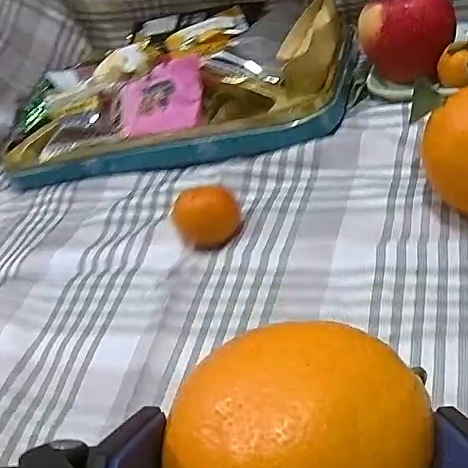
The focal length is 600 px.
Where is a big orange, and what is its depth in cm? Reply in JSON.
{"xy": [295, 459], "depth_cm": 11.0}
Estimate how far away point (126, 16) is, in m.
0.57
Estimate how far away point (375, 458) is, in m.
0.11
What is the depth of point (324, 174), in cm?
38.0
